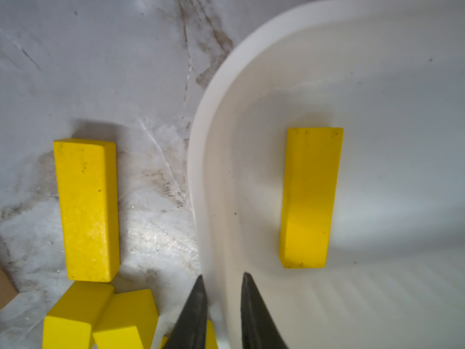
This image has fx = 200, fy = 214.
Question: With 10 centimetres more along my pointing direction, would I still be short of the small yellow block at 313,151?
Answer: Nope

Question: Lateral shift needed to align the end effector with the small yellow block at 313,151? Report lengths in centimeters. Roughly is fine. Say it as you would aloud.
Answer: Right five centimetres

Question: Along the approach vector, what's the offset from the TCP to the yellow cube at 71,320? Report lengths in centimeters. Roughly is fine. Say it as you would aloud.
Answer: One centimetre

